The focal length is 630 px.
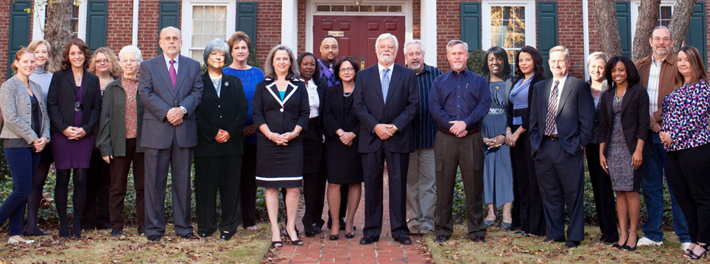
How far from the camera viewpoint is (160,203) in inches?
227

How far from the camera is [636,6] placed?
12.3 m

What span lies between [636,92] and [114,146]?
4537mm

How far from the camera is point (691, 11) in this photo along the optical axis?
8188 millimetres

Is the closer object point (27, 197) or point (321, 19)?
point (27, 197)

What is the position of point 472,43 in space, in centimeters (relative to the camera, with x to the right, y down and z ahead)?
(227, -171, 1217)

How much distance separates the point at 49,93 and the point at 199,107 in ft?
4.24

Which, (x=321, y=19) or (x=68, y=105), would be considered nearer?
(x=68, y=105)

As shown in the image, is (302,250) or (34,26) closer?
(302,250)

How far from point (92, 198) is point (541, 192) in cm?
424

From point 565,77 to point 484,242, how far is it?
1.61 metres

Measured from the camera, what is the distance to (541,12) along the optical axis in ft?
40.0

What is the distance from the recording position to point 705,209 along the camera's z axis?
488 centimetres

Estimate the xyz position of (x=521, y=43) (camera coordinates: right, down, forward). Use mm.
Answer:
(3312, -1747, 12523)

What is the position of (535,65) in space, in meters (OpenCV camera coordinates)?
(1.72, -0.64, 6.01)

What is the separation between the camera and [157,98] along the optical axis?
557cm

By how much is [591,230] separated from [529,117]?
4.47ft

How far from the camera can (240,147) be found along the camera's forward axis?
5.86m

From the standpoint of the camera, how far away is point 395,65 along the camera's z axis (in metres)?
5.77

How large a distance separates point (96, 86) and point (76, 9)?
7.78m

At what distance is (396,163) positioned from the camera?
5.64 meters
